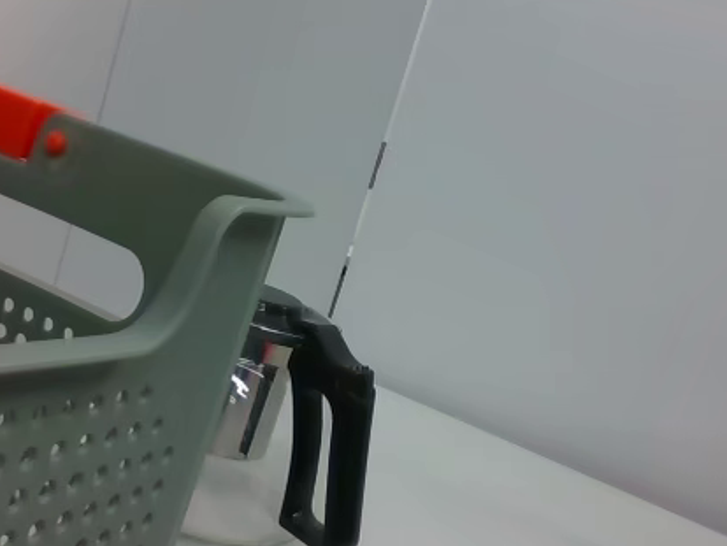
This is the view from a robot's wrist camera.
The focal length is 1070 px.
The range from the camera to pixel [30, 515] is 0.240m.
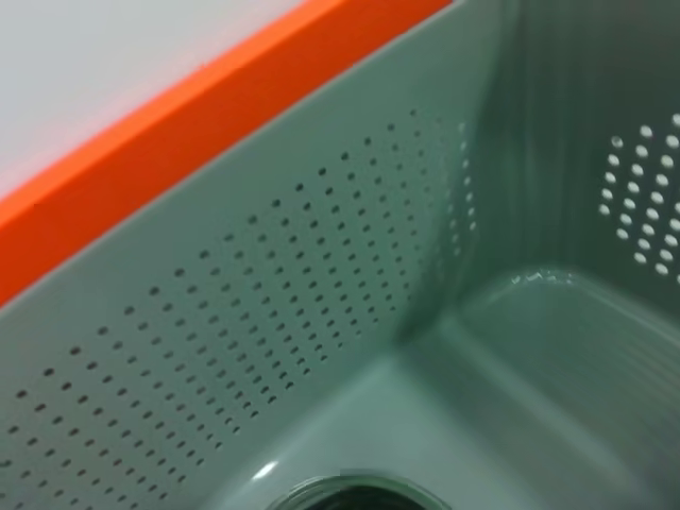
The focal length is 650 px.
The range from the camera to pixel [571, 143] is 0.266m.
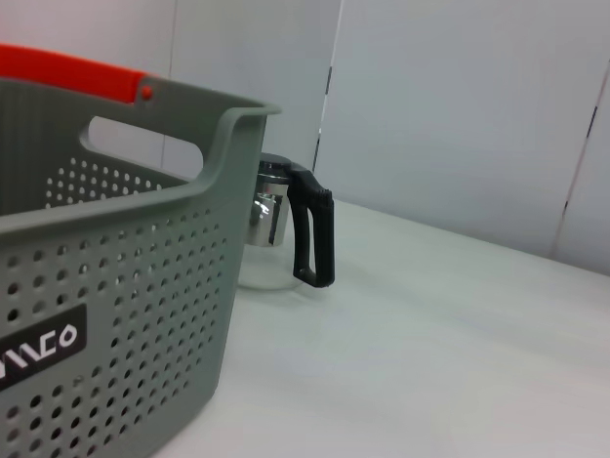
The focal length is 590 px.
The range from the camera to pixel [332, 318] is 0.544m.
